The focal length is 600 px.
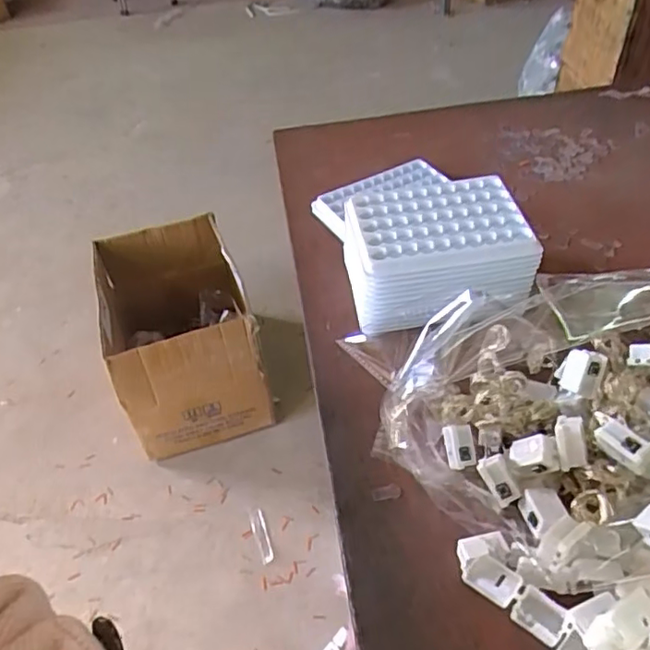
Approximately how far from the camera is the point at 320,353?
468 millimetres

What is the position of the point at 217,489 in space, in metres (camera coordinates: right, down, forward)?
(-0.211, 0.323, 1.181)

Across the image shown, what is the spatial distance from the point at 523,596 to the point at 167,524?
941mm

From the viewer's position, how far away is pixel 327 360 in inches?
18.21

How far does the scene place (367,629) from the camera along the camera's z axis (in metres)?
0.324

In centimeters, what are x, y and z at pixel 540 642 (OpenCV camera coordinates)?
(11.1, 16.3, 30.9)

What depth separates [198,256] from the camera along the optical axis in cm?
134.4

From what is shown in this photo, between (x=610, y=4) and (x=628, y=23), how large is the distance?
0.060 m

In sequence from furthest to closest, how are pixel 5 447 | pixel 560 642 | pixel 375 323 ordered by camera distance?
pixel 5 447 → pixel 375 323 → pixel 560 642

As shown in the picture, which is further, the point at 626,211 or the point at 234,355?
the point at 234,355

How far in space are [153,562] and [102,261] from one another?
625mm

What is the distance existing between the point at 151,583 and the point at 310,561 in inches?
11.13

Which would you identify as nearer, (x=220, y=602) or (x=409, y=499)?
(x=409, y=499)

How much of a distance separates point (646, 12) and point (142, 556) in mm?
1407

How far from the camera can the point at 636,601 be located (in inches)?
11.58

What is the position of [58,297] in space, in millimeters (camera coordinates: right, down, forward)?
(-725, -74, 1640)

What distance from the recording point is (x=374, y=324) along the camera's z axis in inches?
18.22

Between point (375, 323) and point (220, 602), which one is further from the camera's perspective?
point (220, 602)

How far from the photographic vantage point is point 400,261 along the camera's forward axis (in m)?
0.438

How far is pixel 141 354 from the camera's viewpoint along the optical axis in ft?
3.464

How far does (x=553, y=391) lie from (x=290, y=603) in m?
0.796

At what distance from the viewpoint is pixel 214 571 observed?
1078 mm

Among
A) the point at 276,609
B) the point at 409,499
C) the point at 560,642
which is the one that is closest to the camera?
the point at 560,642
